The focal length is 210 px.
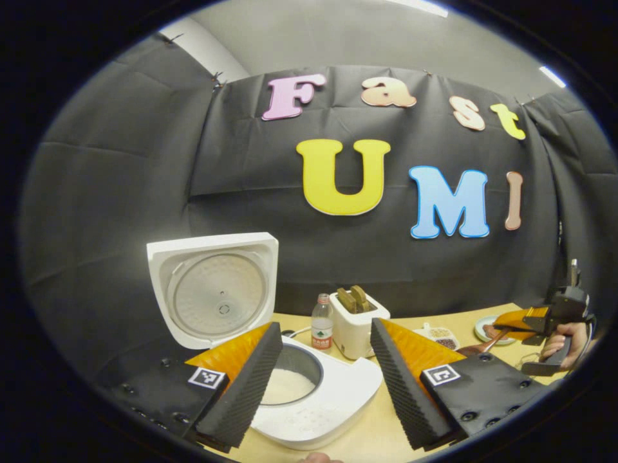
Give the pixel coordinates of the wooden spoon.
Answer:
[479,347]

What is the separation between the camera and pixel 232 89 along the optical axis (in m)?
0.816

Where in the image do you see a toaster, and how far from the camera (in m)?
[356, 321], 0.496 m

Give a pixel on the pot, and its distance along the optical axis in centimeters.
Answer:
[286, 386], 35.1 centimeters

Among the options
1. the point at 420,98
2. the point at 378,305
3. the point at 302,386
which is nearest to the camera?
the point at 302,386

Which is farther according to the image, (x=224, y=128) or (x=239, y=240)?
(x=224, y=128)

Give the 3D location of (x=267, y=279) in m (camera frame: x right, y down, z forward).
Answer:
(-0.092, 0.118, 0.432)

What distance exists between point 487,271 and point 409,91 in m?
1.025

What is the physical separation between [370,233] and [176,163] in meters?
0.891

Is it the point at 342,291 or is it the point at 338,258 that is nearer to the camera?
the point at 342,291

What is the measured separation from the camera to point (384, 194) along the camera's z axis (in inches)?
28.82

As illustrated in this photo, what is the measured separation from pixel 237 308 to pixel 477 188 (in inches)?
38.78

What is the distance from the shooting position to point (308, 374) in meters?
0.375

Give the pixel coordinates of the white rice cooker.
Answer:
[324, 405]

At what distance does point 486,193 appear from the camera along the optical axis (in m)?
0.628

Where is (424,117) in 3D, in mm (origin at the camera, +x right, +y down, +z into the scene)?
(493, -579, 664)

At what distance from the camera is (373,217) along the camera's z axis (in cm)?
74.6

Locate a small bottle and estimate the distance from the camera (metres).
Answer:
(322, 329), 0.539 metres

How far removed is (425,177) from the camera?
692 mm

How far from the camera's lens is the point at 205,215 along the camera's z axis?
82.9 cm

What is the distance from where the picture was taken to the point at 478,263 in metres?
0.662

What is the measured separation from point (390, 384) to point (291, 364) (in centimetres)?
43.7
